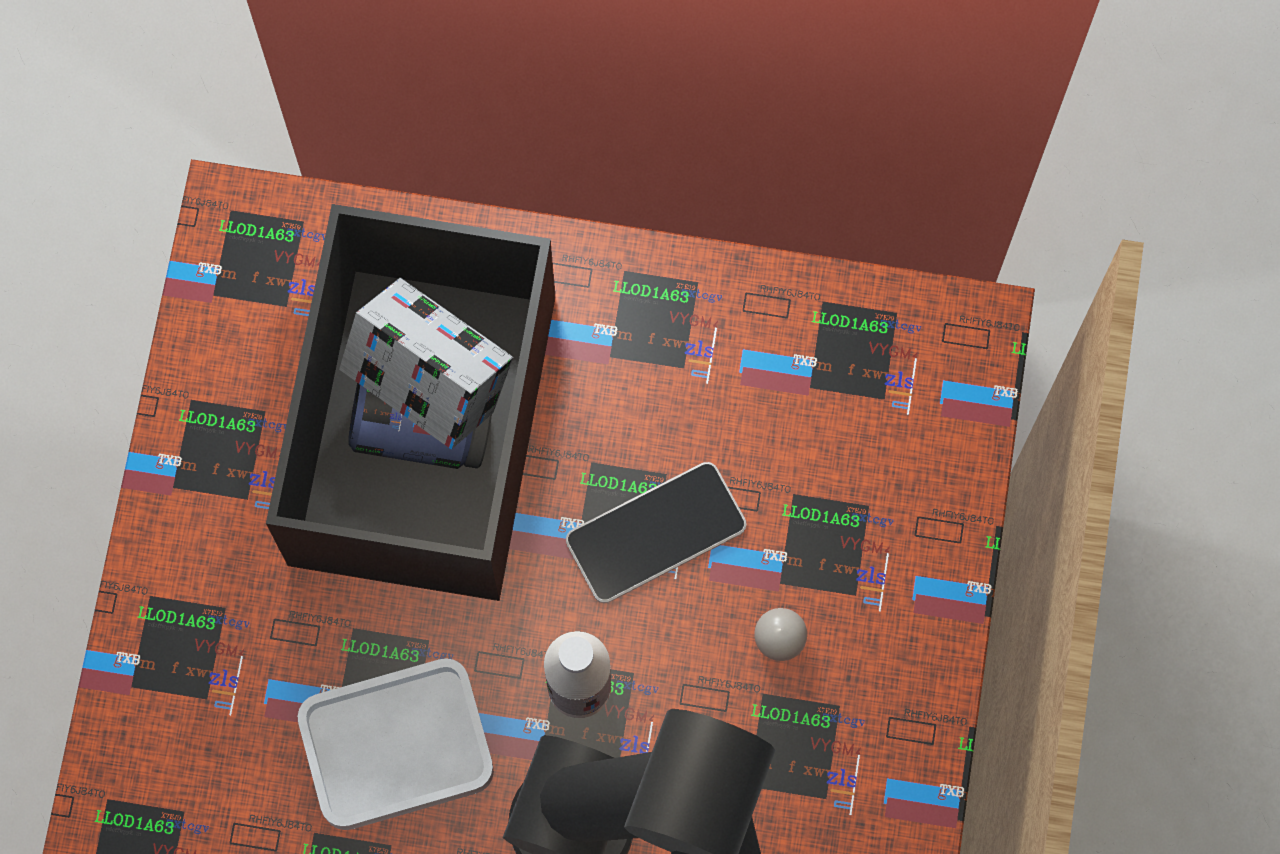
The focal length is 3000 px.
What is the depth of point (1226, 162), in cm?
373.5
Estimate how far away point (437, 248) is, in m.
2.75
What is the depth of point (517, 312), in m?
2.85
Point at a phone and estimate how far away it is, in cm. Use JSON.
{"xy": [655, 532], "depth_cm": 279.1}
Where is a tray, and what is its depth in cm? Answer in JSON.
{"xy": [395, 744], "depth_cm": 274.3}
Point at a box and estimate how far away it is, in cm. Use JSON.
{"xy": [425, 363], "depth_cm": 265.7}
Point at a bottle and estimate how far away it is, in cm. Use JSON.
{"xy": [578, 674], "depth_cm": 262.3}
